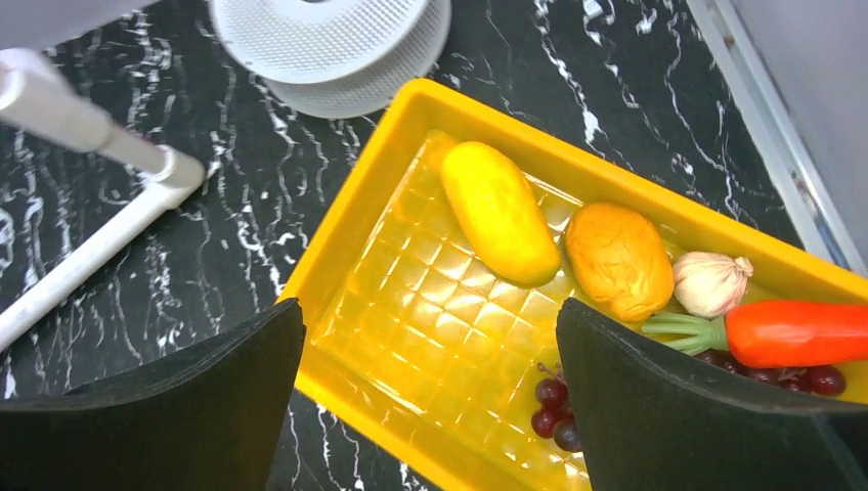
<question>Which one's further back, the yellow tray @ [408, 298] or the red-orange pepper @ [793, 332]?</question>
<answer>the yellow tray</answer>
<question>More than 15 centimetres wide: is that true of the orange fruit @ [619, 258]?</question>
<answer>no</answer>
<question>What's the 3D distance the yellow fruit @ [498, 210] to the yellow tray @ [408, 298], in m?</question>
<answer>0.11 metres</answer>
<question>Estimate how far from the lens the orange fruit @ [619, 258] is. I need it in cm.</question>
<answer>29 centimetres</answer>
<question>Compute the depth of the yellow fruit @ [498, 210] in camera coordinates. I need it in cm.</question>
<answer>32 centimetres</answer>
